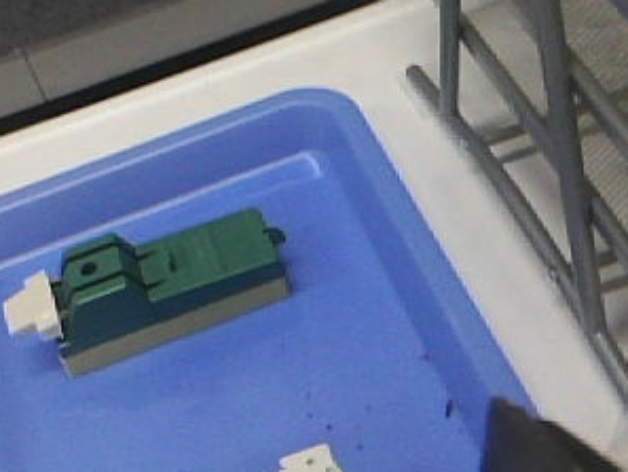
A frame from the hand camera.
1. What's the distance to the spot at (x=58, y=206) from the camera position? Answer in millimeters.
About 576 millimeters from the camera.
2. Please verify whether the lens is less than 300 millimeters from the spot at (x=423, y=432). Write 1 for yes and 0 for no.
0
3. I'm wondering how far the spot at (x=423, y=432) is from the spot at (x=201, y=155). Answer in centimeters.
About 21.4 centimeters.
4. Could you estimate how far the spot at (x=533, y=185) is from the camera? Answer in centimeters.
It's about 54.6 centimeters away.
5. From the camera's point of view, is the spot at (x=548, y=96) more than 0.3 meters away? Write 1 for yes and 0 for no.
1
